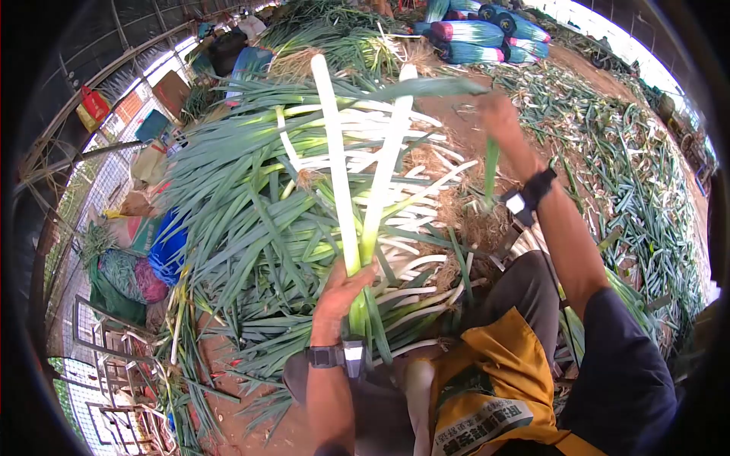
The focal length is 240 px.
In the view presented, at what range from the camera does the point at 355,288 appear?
33.6 cm

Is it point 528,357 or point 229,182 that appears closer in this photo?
point 528,357

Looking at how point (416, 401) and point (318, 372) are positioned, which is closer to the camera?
point (318, 372)

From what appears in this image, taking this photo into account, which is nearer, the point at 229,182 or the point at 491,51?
the point at 229,182

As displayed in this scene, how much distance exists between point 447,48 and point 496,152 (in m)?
1.885

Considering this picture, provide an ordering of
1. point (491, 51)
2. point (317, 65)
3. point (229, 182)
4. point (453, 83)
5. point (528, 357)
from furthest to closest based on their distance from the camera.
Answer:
point (491, 51) → point (229, 182) → point (528, 357) → point (453, 83) → point (317, 65)

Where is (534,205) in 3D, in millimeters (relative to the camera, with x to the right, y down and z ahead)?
(256, -36, 297)

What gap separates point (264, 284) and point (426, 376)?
596 millimetres

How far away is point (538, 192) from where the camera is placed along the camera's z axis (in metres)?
0.282

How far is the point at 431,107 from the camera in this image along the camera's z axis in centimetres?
134.7

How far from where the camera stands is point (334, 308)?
0.328 metres

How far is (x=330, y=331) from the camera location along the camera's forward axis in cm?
33.6

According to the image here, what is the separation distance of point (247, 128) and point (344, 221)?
0.571 metres

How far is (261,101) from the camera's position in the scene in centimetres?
63.6

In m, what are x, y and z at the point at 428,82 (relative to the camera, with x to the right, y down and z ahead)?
(0.085, -0.209, 0.277)

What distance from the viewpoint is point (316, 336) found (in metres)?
0.322

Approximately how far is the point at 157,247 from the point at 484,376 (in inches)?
57.02

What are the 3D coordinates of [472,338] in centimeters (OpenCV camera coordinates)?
(21.7, 23.0, 41.8)

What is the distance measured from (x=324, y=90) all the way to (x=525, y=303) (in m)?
0.513

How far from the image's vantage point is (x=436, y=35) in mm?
1469

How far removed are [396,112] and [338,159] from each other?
0.510 meters

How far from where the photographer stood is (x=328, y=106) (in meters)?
0.275

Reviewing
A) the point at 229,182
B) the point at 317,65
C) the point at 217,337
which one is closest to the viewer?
the point at 317,65
